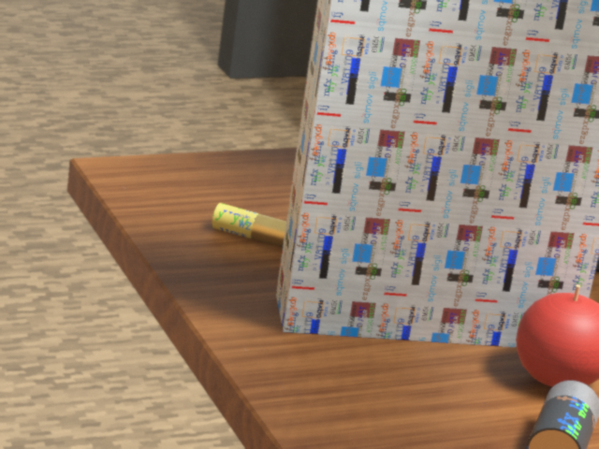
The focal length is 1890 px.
Input: From this vantage point, how far off is the battery seen at column 565, row 417?
[A] 1.094 metres [B] 0.634 metres [C] 0.213 metres [D] 0.367 metres
Output: [A] 1.094 metres
Input: how far away is the spot at column 598, row 221 from the camera in this shot
[A] 1.198 metres [B] 2.233 metres
Output: [A] 1.198 metres
Input: As seen in the photo, which lies farther from the camera: the spot at column 317, row 329 or the spot at column 308, row 27?
[A] the spot at column 308, row 27 [B] the spot at column 317, row 329
Output: [A] the spot at column 308, row 27
Input: Depth to the spot at column 491, row 15, please.
[A] 2.127 metres [B] 0.318 metres [C] 1.130 metres [D] 0.600 metres
Output: [C] 1.130 metres
Input: What's the z-distance of the spot at column 413, row 435 from the camera?
[A] 1.118 metres [B] 0.418 metres [C] 1.828 metres [D] 0.683 metres
Output: [A] 1.118 metres
Input: Please report the distance between the lens and the spot at column 506, row 328.
[A] 1.226 metres [B] 2.461 metres [C] 1.737 metres [D] 0.865 metres
Output: [A] 1.226 metres
Input: For this image, determine the depth of the spot at column 587, row 216.
[A] 1.196 metres [B] 1.971 metres
Output: [A] 1.196 metres
Input: Give me the direct distance from the battery seen at column 565, row 417 to the spot at column 317, row 329.
[A] 0.190 metres [B] 1.689 metres [C] 0.815 metres [D] 0.394 metres
Output: [A] 0.190 metres
